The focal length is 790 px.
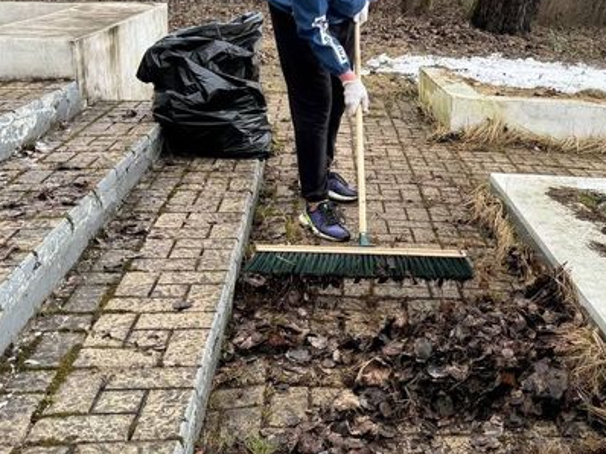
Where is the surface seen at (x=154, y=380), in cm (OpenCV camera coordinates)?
(-43, 45, 252)

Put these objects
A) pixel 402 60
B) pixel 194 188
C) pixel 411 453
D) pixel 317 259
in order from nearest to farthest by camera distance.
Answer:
pixel 411 453
pixel 317 259
pixel 194 188
pixel 402 60

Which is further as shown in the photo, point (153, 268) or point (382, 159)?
point (382, 159)

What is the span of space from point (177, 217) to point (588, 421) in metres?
2.15

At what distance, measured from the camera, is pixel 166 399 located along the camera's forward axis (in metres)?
2.41

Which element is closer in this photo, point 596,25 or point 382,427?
point 382,427

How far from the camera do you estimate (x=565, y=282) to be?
10.7ft

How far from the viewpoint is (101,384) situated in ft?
8.25

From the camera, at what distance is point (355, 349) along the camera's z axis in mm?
3138

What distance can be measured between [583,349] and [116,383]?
1.58m

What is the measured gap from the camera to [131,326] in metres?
2.87

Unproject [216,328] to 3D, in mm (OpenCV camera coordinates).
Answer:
(-294, 351, 2925)

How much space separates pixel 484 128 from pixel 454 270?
9.77ft

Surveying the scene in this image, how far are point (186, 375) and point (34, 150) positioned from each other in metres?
2.37

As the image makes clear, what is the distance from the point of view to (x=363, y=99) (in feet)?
12.8

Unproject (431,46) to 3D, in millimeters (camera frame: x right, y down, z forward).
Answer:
(1712, -2406, 10323)

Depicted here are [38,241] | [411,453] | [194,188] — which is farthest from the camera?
[194,188]

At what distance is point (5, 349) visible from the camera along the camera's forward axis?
2.71 meters

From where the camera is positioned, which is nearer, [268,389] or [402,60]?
[268,389]

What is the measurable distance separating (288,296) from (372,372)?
72 centimetres

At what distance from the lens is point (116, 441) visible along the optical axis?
2241mm

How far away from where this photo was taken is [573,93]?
704cm

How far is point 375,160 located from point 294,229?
1596 millimetres
